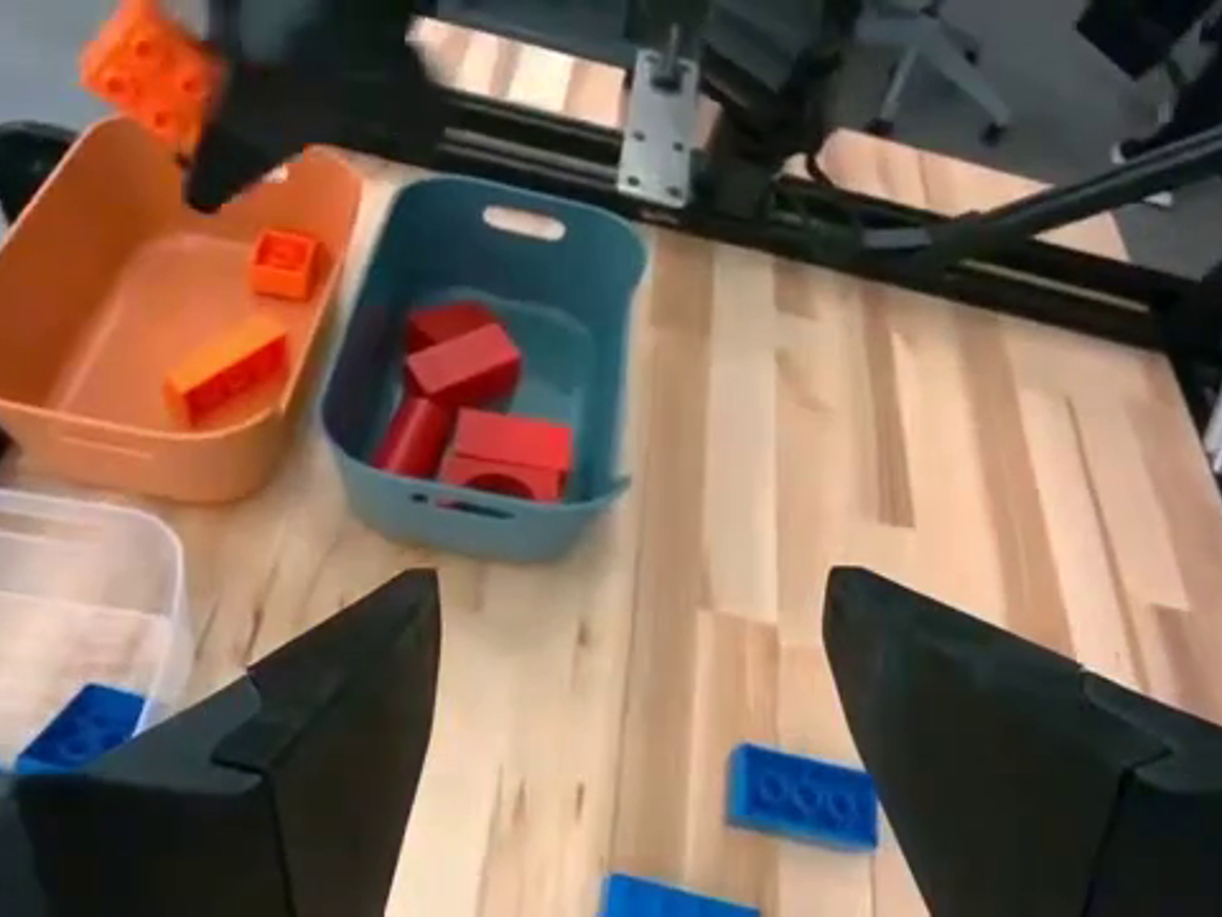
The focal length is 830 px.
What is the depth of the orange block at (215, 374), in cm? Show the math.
Actual size ≈ 7.0 cm
Endpoints: (169, 401), (286, 334)
Size in pixels = √((286 - 169)² + (401 - 334)²) = 135 px
Distance = focal length × actual size / size in pixels = 830 × 7.0 / 135 = 43.0 cm
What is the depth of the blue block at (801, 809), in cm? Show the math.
Actual size ≈ 3.5 cm
Endpoints: (795, 839), (813, 759)
Size in pixels = √((813 - 795)² + (839 - 759)²) = 82 px
Distance = focal length × actual size / size in pixels = 830 × 3.5 / 82 = 35.4 cm
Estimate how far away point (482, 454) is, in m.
0.421
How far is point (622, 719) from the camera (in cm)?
39.1
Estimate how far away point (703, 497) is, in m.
0.472
